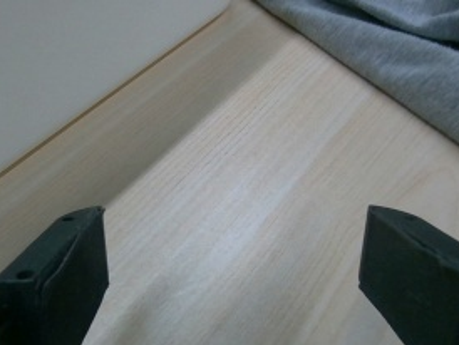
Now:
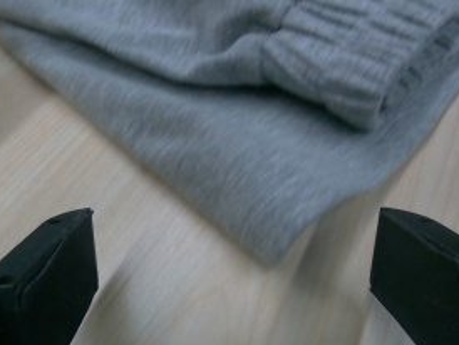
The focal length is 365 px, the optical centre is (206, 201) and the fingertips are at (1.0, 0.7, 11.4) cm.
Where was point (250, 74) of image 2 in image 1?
out of view
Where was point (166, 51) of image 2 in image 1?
[400, 9]
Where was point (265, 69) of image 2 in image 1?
out of view
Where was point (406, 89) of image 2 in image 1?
out of view
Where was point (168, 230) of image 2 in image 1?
[402, 130]
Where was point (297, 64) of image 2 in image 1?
out of view
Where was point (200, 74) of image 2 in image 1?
[431, 27]
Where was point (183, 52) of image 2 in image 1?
[412, 12]
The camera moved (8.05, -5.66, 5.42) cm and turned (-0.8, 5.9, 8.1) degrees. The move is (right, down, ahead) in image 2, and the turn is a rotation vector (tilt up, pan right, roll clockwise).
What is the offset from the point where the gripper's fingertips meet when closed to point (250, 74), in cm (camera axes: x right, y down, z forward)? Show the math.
Same point in image 1: out of view, so can't triangulate
Depth by eye ≈ 14.3 cm
Right of the camera = (x - centre x) × depth / focal length = (250 - 206) × 14.3 / 365 = 1.7 cm
Down from the camera = (y - centre y) × depth / focal length = (74 - 201) × 14.3 / 365 = -5.0 cm
Offset = (right, down, depth) - fingertips = (1.7, -5.0, 14.3) - (1.0, 0.7, 11.4) = (0.7, -5.7, 2.9) cm
Would the fingertips close on that exact spot? no
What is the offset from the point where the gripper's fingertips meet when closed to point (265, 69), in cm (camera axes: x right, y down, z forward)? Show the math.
Same point in image 1: out of view, so can't triangulate
Depth by eye ≈ 14.1 cm
Right of the camera = (x - centre x) × depth / focal length = (265 - 206) × 14.1 / 365 = 2.3 cm
Down from the camera = (y - centre y) × depth / focal length = (69 - 201) × 14.1 / 365 = -5.1 cm
Offset = (right, down, depth) - fingertips = (2.3, -5.1, 14.1) - (1.0, 0.7, 11.4) = (1.3, -5.8, 2.7) cm
Would the fingertips close on that exact spot? no
